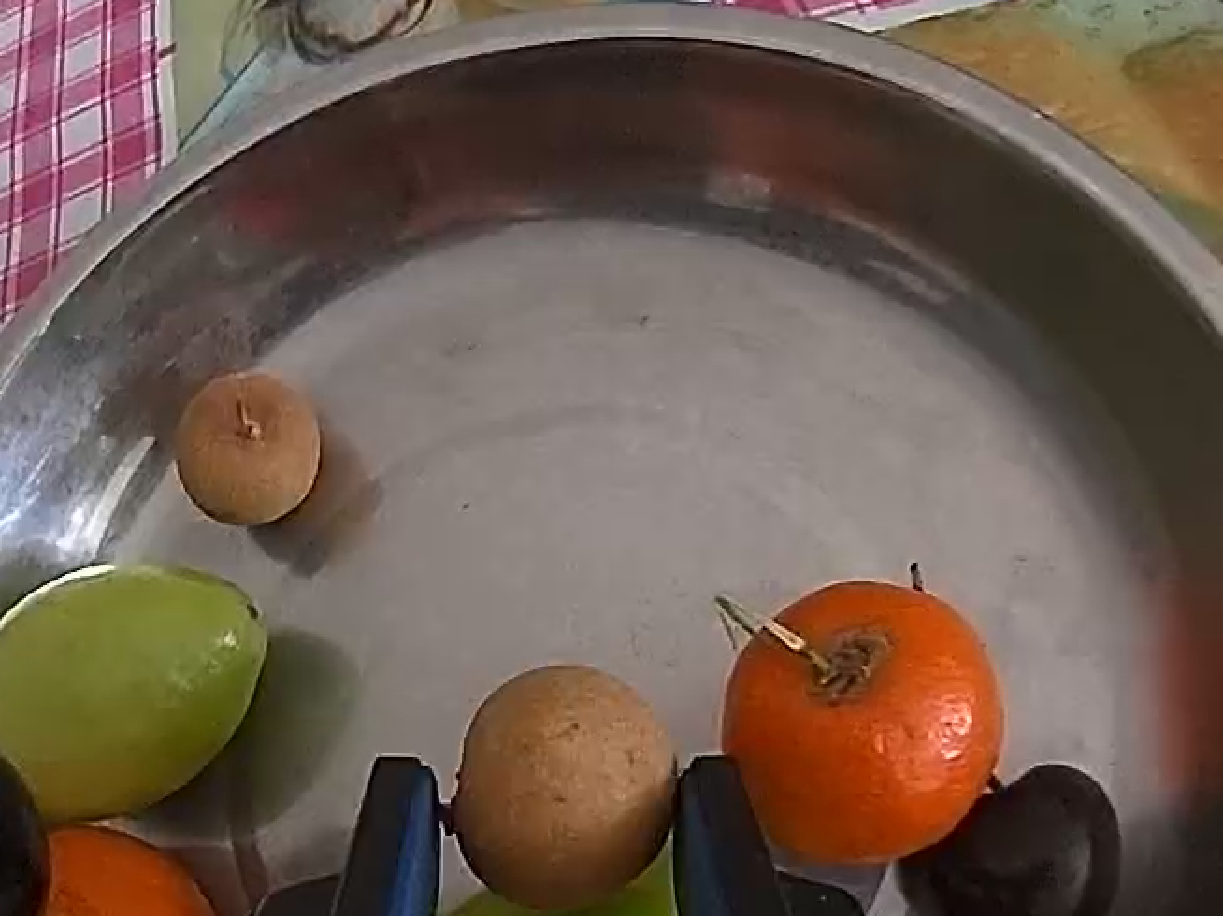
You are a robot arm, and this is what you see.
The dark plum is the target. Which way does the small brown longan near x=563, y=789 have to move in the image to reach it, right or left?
Right.
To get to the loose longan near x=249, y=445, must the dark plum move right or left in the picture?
Left.
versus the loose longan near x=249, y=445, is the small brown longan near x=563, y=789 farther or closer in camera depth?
Closer.
